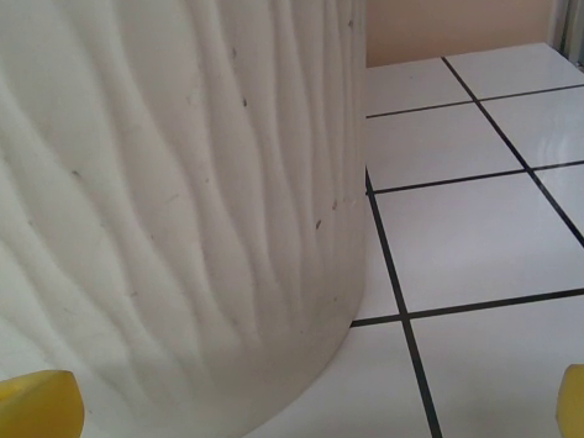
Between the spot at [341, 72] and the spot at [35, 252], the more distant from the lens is the spot at [341, 72].
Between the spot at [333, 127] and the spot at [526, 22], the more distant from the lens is the spot at [526, 22].
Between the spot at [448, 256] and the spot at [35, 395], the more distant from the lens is the spot at [448, 256].
